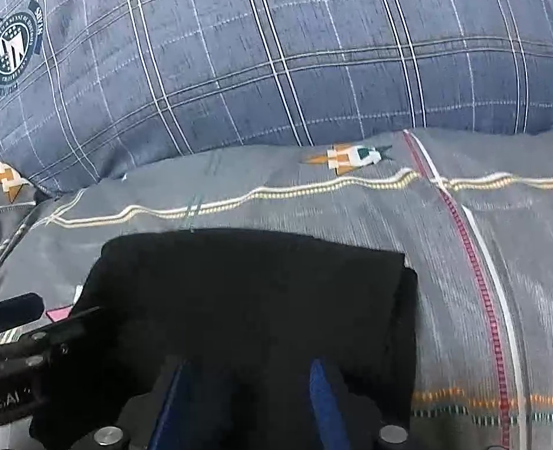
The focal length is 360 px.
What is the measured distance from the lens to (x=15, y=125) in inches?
18.60

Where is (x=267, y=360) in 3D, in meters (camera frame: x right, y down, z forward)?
(-0.004, 0.060, 0.153)

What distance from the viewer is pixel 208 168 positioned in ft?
1.42

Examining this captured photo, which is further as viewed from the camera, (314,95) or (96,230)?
(314,95)

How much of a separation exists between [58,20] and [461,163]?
568mm

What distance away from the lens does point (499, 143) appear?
0.37 m

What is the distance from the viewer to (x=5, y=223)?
1.484 ft

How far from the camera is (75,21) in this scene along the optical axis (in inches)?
16.36

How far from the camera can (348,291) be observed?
0.17 meters

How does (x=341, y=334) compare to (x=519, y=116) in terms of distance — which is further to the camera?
(x=519, y=116)

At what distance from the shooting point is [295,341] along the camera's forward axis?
15.6 cm

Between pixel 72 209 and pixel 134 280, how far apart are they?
0.33m

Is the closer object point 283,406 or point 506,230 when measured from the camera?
point 283,406

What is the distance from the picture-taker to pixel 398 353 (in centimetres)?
15.4

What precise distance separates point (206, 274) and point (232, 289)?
17 mm

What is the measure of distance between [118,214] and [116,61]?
22.8 centimetres

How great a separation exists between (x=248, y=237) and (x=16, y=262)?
0.36 m

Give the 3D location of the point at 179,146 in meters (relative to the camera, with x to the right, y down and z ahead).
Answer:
(-0.132, -0.112, 0.488)

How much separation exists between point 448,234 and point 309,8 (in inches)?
12.53

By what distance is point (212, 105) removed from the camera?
452mm

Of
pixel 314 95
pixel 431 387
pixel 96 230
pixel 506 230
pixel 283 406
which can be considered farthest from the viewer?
pixel 314 95

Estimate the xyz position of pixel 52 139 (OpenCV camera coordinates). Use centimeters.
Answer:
(-34.2, -14.5, 47.9)

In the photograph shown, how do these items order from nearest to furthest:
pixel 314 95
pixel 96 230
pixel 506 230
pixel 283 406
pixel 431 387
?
pixel 283 406 → pixel 431 387 → pixel 506 230 → pixel 96 230 → pixel 314 95
